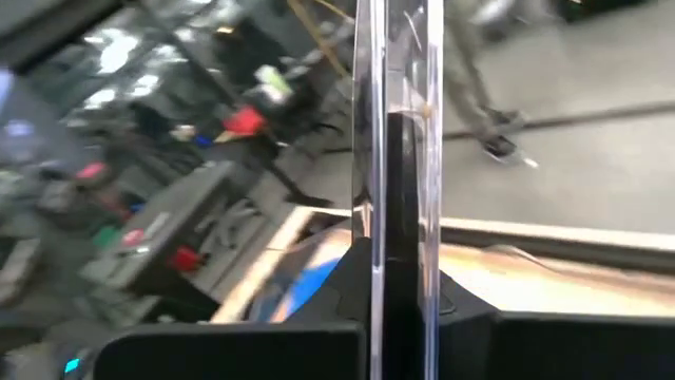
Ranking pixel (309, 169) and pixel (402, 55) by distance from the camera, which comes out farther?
pixel (309, 169)

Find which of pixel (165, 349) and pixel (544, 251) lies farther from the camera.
pixel (544, 251)

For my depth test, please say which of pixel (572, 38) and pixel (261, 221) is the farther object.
pixel (261, 221)

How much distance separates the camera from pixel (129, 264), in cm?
roughly 90.5 cm

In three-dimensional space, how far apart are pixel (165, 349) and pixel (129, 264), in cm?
roughly 104.7 cm

